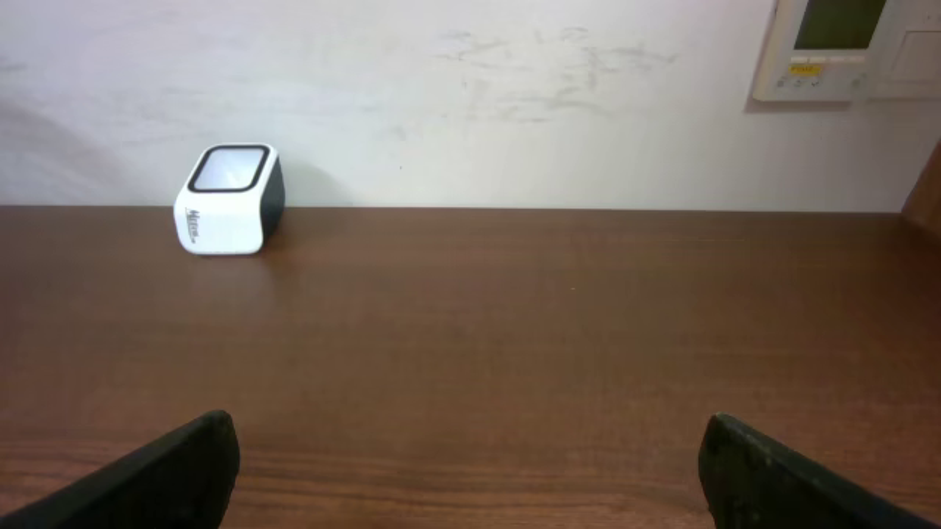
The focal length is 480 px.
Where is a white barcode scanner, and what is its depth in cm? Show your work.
Pixel: (230, 199)
Edge pixels: (177, 199), (284, 199)
Span in the image = 284 - 177 = 107 px
Physical span ≈ 11.4 cm
Distance = focal length · physical span / span in the image = 480 · 11.4 / 107 = 51.1 cm
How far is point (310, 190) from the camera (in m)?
0.631
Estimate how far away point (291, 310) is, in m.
0.425
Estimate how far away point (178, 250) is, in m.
0.524
